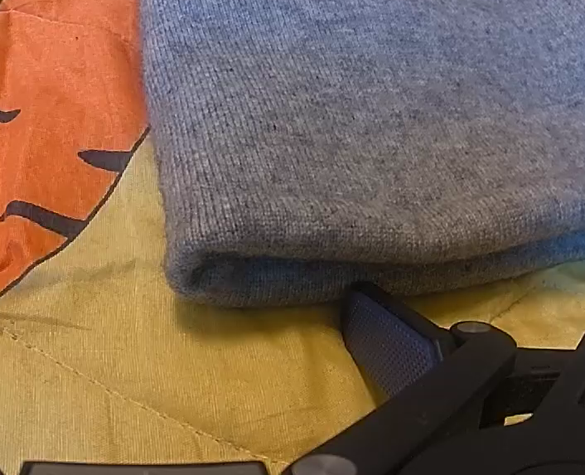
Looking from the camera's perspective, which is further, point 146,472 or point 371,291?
point 371,291

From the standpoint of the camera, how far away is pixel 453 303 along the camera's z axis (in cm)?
16.7

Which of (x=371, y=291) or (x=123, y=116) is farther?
(x=123, y=116)

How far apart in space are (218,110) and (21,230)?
0.06 m

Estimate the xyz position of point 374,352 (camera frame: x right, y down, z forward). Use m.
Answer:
(0.019, 0.025, 0.136)

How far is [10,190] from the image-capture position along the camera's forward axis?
163 mm

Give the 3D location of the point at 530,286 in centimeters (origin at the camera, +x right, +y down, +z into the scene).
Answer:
(7.2, 1.6, 17.6)

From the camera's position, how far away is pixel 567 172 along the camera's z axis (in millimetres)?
174

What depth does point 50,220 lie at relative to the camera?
159mm

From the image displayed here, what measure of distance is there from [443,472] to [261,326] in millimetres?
90

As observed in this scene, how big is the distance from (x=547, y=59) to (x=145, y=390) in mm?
182

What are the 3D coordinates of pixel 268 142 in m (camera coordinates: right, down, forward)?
(-0.006, -0.024, 0.155)

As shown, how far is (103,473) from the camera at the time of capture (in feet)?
0.20

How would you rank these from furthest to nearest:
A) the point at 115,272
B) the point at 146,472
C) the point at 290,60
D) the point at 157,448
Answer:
the point at 290,60
the point at 115,272
the point at 157,448
the point at 146,472

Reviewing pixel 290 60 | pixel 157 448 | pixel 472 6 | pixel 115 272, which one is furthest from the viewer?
pixel 472 6

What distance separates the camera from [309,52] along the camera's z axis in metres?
0.19

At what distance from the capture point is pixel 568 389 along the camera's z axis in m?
0.09

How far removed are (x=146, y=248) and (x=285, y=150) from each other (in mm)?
44

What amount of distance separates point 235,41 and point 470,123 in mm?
78

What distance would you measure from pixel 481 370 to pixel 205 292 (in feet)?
0.24

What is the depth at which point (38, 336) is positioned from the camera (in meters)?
0.14

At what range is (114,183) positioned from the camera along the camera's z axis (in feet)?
0.57

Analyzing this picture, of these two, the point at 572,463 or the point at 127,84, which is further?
the point at 127,84
